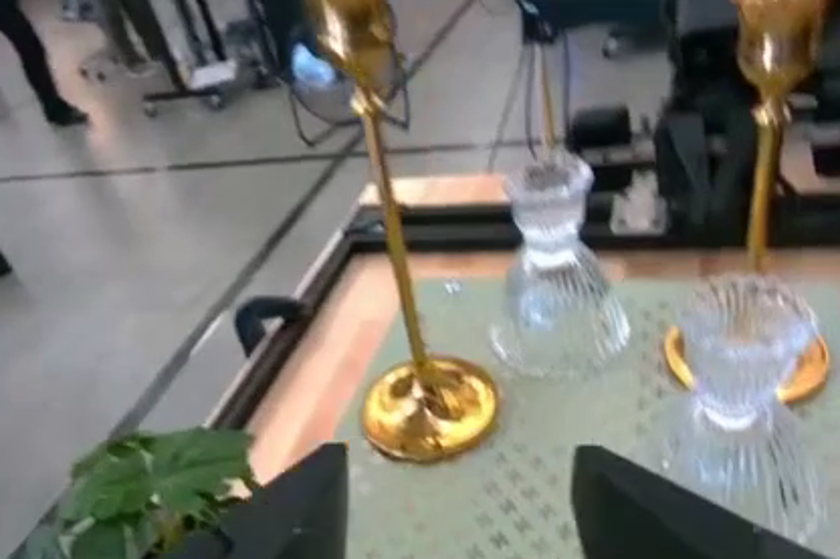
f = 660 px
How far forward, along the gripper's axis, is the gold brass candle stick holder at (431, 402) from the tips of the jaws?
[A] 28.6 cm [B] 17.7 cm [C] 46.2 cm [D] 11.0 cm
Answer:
[B] 17.7 cm
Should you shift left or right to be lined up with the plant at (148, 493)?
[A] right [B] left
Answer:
[B] left
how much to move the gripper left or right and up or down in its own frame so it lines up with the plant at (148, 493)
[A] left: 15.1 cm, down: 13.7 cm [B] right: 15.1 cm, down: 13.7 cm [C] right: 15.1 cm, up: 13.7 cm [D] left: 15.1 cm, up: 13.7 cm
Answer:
[A] left: 15.1 cm, down: 13.7 cm
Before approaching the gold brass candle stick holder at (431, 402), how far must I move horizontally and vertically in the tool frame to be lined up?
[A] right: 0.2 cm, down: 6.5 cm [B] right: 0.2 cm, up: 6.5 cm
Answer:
[A] right: 0.2 cm, down: 6.5 cm
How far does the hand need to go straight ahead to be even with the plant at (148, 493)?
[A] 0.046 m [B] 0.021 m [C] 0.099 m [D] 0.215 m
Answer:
[D] 0.215 m
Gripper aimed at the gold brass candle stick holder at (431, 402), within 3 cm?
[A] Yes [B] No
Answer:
[B] No
